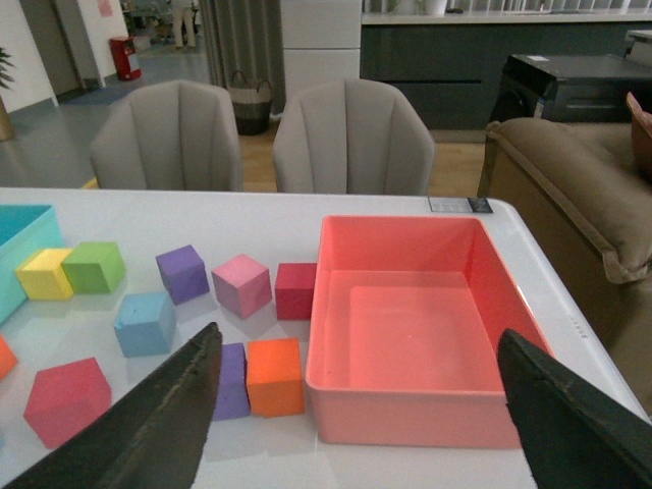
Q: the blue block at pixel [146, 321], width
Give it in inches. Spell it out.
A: Three inches
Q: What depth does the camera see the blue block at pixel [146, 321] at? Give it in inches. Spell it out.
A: Twenty inches
